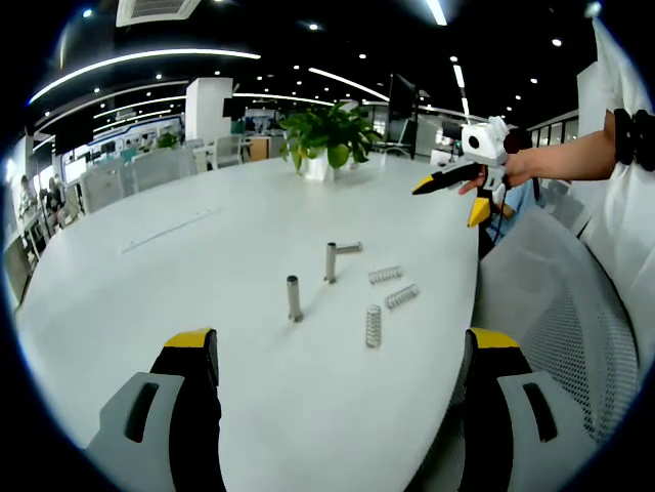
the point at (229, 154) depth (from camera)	279.9 cm.
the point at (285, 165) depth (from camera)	106.1 cm.
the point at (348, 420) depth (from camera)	13.3 cm.
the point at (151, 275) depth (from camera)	25.8 cm.
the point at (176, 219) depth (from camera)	43.9 cm.
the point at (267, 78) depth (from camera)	467.5 cm.
